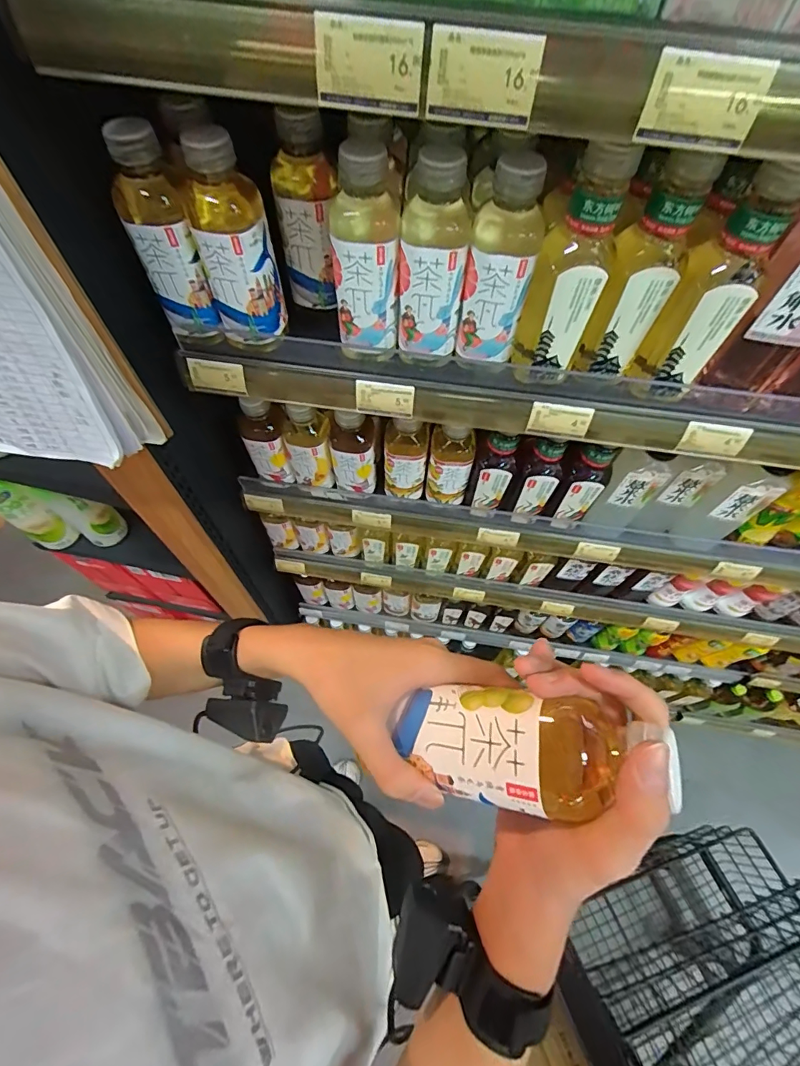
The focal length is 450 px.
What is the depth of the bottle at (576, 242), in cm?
41.6
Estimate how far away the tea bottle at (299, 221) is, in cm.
45.9
